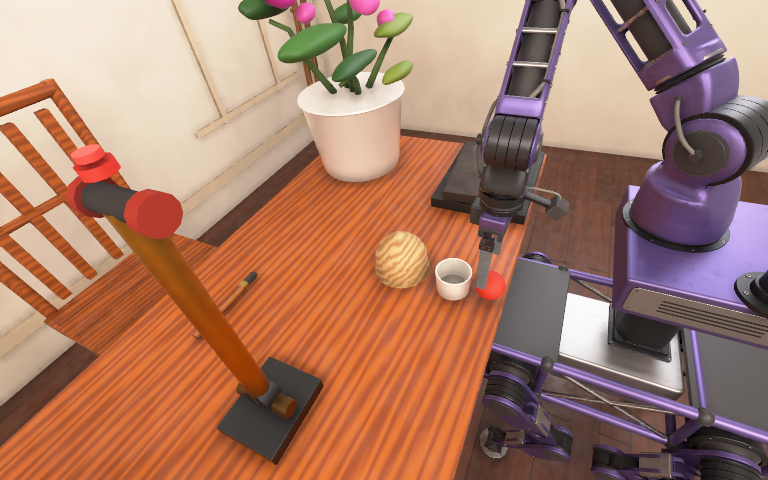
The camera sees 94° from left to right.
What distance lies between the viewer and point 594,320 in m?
0.911

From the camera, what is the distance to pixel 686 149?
1.689 feet

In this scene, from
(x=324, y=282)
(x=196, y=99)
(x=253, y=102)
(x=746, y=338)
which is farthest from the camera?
(x=253, y=102)

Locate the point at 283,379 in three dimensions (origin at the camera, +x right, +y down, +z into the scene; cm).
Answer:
(-16.7, 23.1, 59.6)

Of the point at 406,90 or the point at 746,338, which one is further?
the point at 406,90

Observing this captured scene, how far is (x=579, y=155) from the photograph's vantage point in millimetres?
2387

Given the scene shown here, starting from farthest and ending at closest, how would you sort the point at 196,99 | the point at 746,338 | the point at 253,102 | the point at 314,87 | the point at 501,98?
the point at 253,102 → the point at 196,99 → the point at 314,87 → the point at 746,338 → the point at 501,98

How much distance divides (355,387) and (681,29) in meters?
0.718

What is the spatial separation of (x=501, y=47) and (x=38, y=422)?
2.576 meters

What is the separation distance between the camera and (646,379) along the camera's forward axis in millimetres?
793

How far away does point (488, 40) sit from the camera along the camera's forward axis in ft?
7.354

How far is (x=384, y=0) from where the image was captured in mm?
2353

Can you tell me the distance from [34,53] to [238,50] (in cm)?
99.0

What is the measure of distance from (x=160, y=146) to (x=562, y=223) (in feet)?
6.988

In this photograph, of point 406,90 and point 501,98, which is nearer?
point 501,98

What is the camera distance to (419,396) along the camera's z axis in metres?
0.578

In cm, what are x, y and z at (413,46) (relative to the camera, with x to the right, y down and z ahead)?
(20.2, -132.5, 246.4)

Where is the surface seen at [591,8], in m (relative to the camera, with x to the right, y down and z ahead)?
(1.112, -1.240, 1.928)

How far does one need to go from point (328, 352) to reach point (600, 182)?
212.2cm

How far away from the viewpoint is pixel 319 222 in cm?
93.1

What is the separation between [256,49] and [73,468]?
2287 millimetres

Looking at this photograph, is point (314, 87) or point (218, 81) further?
point (218, 81)

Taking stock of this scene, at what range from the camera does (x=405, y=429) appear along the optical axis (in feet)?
1.785
